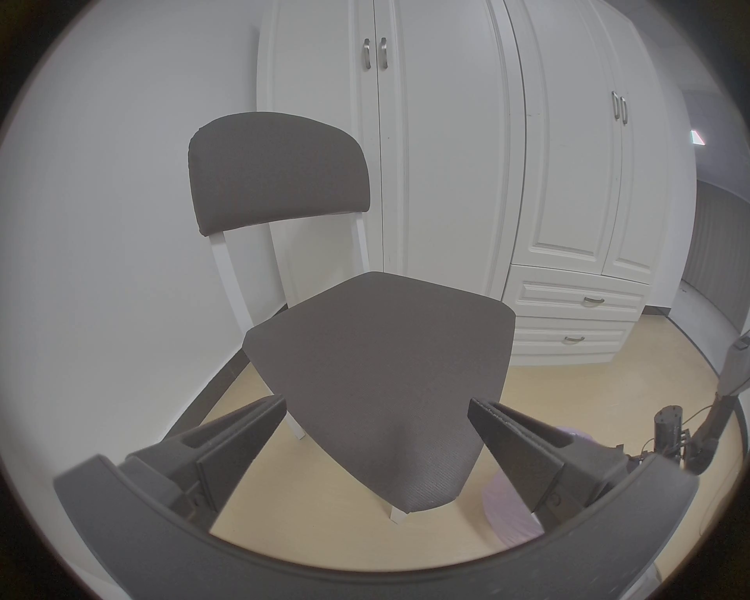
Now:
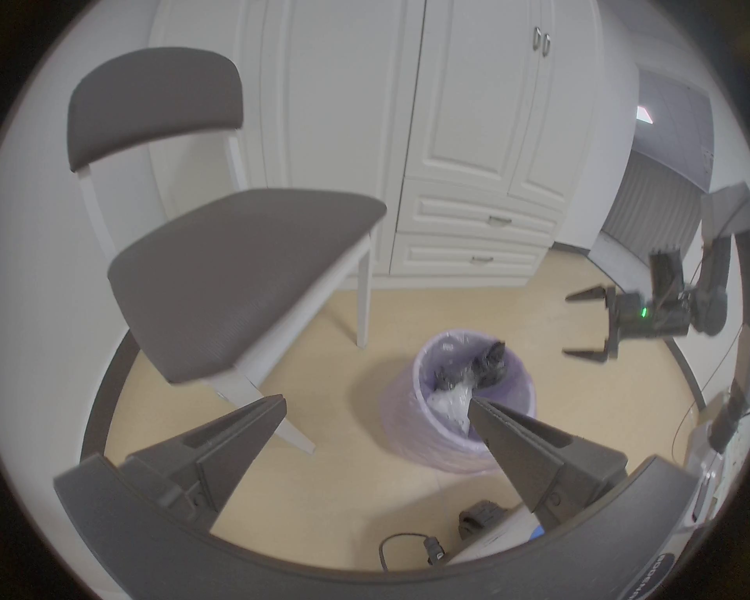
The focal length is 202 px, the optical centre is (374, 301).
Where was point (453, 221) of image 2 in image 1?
[551, 305]
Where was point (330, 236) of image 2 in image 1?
[494, 365]
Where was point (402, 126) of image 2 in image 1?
[512, 216]
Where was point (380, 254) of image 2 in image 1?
hidden
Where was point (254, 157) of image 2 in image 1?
[373, 238]
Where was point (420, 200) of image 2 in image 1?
[523, 286]
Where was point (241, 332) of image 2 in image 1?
[463, 472]
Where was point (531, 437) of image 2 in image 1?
on the gripper
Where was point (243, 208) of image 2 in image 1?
[387, 306]
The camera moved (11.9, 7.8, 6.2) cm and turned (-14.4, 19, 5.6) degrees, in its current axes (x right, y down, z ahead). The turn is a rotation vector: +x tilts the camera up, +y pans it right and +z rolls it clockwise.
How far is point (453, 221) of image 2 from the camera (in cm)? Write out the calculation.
Same point in image 1: (551, 305)
Lens distortion: too large to triangulate
Depth ≈ 65.3 cm
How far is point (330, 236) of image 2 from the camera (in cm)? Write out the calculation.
Same point in image 1: (494, 365)
Lens distortion: too large to triangulate
Depth ≈ 21.3 cm
